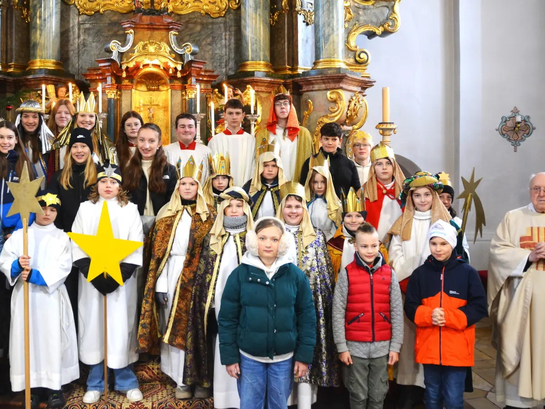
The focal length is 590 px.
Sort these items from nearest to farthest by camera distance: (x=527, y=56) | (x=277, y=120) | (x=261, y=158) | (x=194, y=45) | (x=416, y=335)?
(x=416, y=335) → (x=261, y=158) → (x=277, y=120) → (x=194, y=45) → (x=527, y=56)

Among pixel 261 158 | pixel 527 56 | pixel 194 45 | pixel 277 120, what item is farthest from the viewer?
pixel 527 56

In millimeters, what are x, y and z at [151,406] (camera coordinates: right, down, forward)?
(-930, 1557, 4475)

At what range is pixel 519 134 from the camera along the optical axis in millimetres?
10031

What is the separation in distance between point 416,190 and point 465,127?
6041 millimetres

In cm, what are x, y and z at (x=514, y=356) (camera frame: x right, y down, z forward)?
(185, 116, 460)

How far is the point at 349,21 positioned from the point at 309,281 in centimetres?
554

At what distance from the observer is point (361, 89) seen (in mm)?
8292

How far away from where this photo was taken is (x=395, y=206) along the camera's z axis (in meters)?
5.03

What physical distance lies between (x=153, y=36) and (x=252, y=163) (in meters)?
2.53

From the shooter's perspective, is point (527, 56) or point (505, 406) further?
point (527, 56)

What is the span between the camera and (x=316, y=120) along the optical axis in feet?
25.9

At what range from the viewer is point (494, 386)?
17.6 ft

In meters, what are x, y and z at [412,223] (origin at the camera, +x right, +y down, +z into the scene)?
(1.10, 0.15, 4.66)

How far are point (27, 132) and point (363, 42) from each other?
6731mm

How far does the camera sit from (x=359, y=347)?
13.5ft

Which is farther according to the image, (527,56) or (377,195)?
(527,56)

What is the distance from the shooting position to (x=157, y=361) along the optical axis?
16.5 ft

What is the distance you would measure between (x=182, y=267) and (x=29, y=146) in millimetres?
2125

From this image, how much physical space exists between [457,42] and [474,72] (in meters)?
0.59

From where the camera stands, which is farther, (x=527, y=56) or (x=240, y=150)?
(x=527, y=56)

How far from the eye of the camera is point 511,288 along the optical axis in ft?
15.4

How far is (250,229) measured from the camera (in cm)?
445
